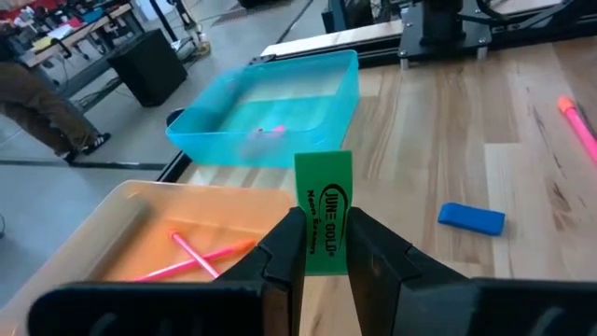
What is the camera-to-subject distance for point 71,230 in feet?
6.660

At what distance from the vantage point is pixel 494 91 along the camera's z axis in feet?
1.222

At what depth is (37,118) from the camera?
8.555 feet

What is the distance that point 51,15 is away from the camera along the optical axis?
9.063 ft

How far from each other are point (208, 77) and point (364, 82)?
3085 mm

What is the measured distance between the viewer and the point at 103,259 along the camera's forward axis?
350 mm

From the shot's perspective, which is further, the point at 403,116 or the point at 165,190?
the point at 403,116

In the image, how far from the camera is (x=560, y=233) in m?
0.231

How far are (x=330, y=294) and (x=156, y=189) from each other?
9.50 inches

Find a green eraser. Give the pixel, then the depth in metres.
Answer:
(325, 224), 0.103 metres

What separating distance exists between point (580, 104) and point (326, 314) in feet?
1.105

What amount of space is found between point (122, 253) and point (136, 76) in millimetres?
3082

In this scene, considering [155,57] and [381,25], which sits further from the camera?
[155,57]

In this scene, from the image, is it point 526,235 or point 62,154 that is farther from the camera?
point 62,154

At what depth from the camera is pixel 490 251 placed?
0.239 m

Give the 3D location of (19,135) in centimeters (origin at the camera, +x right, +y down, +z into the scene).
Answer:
(-364.9, -45.0, 387.5)

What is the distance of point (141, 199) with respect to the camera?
38.4 centimetres

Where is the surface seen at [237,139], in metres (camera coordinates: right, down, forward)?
(-0.081, -0.040, 0.387)
